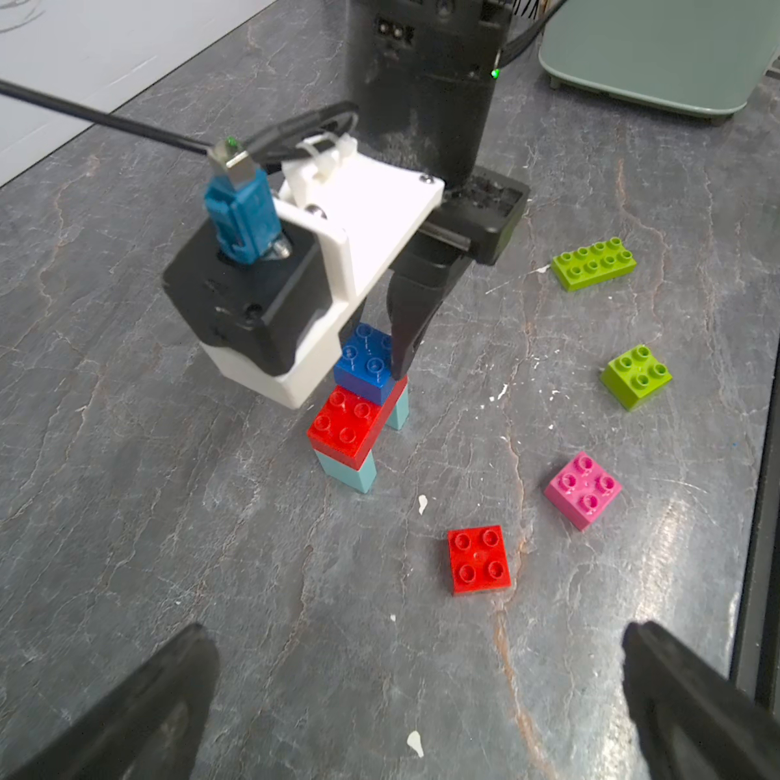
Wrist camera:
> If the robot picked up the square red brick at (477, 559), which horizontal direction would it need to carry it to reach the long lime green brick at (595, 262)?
right
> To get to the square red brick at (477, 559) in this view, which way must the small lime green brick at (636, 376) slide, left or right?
left
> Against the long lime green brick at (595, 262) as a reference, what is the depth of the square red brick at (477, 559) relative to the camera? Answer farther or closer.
closer
